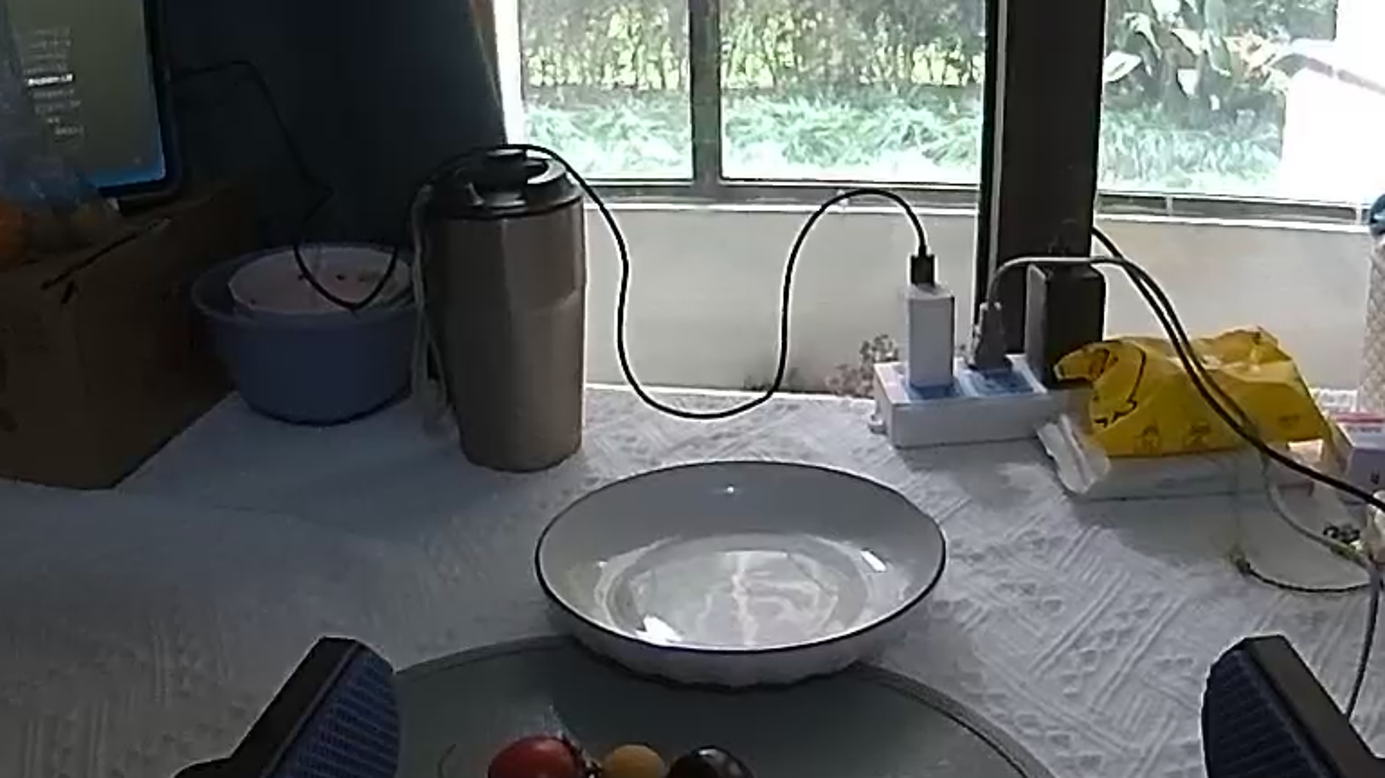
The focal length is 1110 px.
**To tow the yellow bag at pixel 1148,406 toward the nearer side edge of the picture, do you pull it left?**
no

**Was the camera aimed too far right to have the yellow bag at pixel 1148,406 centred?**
no

